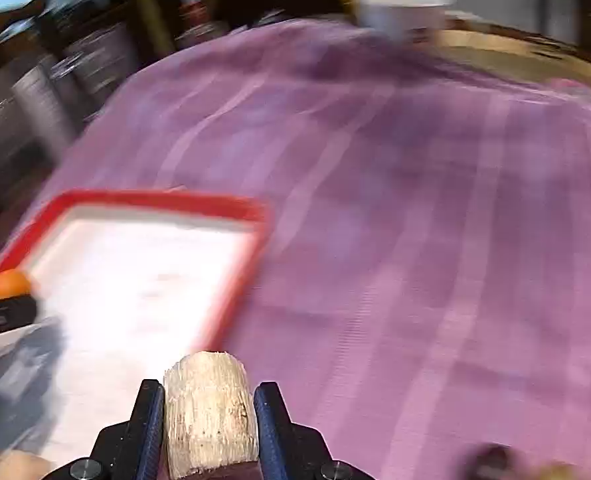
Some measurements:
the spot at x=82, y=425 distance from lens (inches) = 7.5
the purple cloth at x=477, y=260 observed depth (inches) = 9.8
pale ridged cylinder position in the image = x=209, y=425
